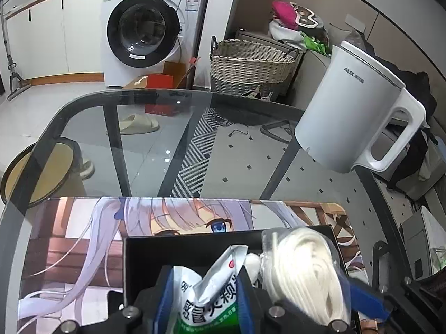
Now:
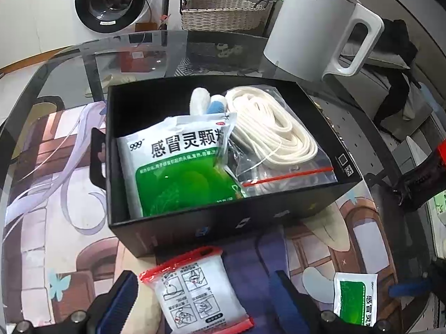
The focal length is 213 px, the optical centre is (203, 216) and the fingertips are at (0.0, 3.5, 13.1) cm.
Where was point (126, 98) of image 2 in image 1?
[140, 251]
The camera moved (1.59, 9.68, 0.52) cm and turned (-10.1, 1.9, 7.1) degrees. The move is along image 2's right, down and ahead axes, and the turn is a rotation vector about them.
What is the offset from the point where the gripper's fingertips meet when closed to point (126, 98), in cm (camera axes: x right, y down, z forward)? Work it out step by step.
Match in image 1: (140, 251)
Lens distortion: too large to triangulate
Depth ≈ 13.9 cm
Right of the camera ≈ -6.0 cm
Down from the camera ≈ -9.2 cm
From the fingertips = (right, down, depth) - fingertips = (-6.0, -9.2, 13.9) - (0.0, 3.5, 13.1) = (-6.0, -12.7, 0.8) cm
Between the fingers? no
